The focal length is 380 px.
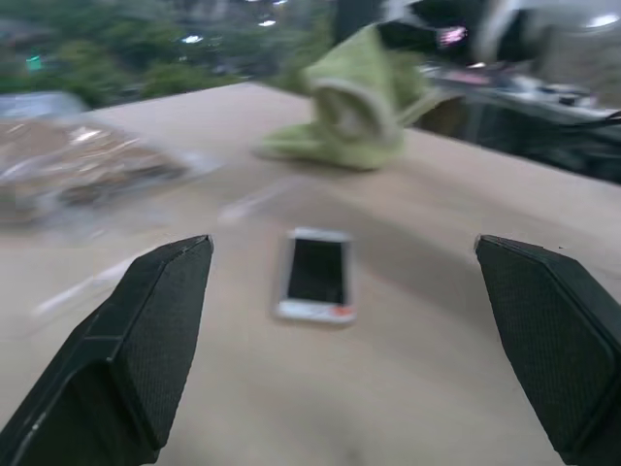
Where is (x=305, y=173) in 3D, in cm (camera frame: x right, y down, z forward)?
(-0.9, -7.9, 50.3)

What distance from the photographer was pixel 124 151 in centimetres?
41.0

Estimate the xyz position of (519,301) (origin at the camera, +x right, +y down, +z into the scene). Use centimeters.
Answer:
(4.4, 1.5, 8.1)

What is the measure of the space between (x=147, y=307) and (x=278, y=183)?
0.406 meters

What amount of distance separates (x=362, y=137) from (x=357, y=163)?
38mm

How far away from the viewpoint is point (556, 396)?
68 mm

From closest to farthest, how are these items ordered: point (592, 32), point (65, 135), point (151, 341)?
point (151, 341) → point (592, 32) → point (65, 135)

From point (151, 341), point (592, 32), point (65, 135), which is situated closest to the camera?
point (151, 341)

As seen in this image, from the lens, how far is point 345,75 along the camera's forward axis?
0.380m

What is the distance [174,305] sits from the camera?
0.245ft

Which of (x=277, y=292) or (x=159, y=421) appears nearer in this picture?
(x=159, y=421)

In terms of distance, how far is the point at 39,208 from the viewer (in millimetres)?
313

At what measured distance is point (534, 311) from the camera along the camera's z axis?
7.5cm

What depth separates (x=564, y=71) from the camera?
0.995 ft

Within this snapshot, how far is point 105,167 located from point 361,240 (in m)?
0.259

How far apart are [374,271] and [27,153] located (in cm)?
35.0

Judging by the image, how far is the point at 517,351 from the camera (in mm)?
81

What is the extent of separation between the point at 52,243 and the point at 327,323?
0.228 metres

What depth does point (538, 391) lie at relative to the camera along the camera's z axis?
0.074 metres

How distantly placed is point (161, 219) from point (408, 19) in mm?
274

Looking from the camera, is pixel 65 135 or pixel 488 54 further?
pixel 65 135

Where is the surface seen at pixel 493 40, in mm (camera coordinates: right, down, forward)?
(142, -152, 298)

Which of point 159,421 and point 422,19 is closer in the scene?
point 159,421
